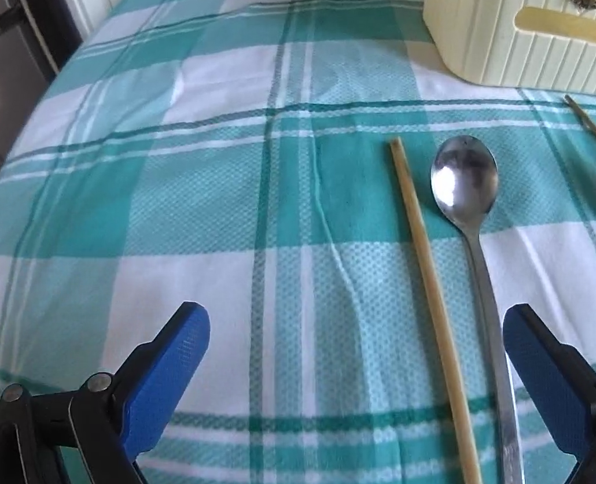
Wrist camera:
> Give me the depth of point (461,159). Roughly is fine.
16 centimeters
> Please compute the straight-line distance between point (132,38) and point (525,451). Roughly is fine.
45 centimeters
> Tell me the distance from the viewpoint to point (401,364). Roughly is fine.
13 centimeters
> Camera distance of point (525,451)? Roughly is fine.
10 centimeters
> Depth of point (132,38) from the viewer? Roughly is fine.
31 centimeters
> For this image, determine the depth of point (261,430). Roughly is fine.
13 centimeters
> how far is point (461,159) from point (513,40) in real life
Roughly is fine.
10 centimeters
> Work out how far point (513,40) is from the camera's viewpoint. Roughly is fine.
17 centimeters
